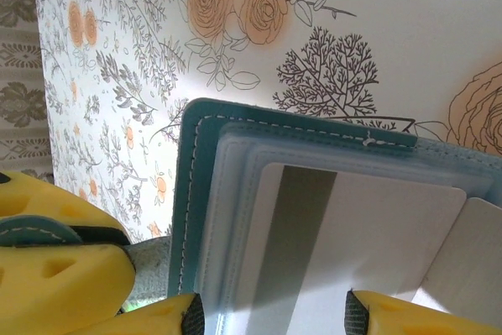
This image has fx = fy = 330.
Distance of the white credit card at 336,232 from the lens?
3.4 inches
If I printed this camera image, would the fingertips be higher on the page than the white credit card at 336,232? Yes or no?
No
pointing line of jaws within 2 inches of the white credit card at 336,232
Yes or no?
Yes
